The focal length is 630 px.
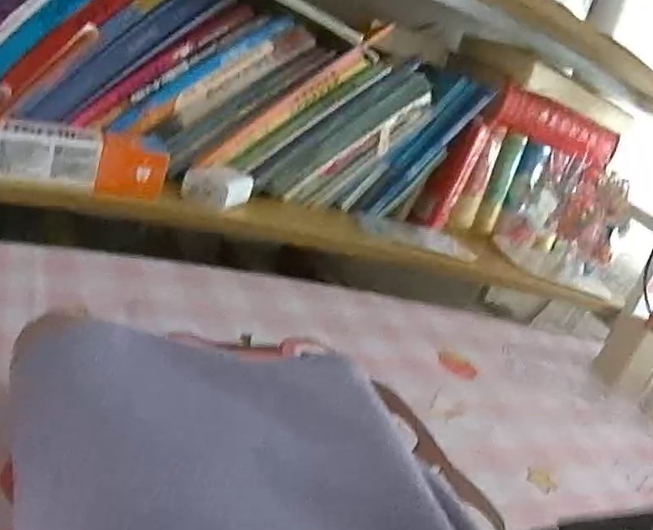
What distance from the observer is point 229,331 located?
0.422 m

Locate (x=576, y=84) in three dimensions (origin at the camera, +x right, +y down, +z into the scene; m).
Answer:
(0.287, -0.219, 0.667)

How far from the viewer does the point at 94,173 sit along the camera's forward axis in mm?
475

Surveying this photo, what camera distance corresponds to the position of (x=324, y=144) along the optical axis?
600 mm

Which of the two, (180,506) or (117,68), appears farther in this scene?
(117,68)

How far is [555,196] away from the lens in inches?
26.89

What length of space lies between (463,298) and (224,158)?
0.420 m

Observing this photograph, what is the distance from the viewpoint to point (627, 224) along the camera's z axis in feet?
2.417

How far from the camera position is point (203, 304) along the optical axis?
1.458 feet

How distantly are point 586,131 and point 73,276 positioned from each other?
61.0 cm

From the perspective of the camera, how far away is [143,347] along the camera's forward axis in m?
0.260

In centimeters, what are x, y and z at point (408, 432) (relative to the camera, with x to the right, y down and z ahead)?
(5.3, 10.4, 38.4)

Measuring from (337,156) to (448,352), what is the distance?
0.715ft

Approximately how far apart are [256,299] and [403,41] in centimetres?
34.1

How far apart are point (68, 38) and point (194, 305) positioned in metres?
0.253

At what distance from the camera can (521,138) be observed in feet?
2.463

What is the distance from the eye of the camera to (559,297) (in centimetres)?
70.7

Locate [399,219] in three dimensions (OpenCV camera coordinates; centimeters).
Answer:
(8.0, -5.1, 68.9)

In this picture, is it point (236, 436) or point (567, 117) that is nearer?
point (236, 436)

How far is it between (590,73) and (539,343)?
13.45 inches

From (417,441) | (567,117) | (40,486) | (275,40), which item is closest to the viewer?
(40,486)

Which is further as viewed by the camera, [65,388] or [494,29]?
[494,29]

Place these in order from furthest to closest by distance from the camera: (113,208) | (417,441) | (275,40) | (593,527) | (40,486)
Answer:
(275,40)
(113,208)
(417,441)
(40,486)
(593,527)
